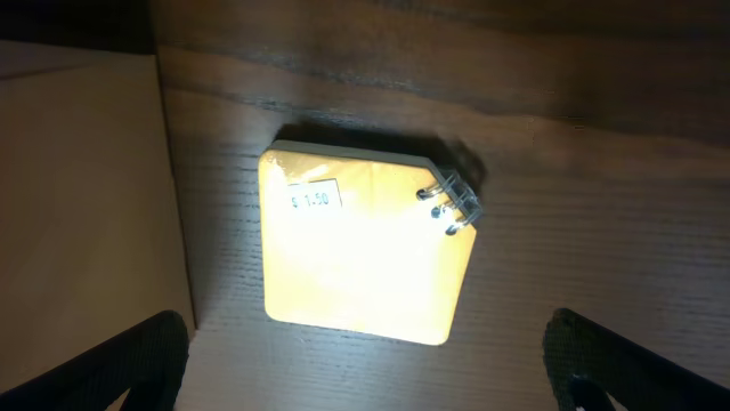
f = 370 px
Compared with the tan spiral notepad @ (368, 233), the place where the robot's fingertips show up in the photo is lower.
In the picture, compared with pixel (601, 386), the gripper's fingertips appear higher.
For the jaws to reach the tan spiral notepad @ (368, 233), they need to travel 0 in right, 0 in up and 2 in forward.
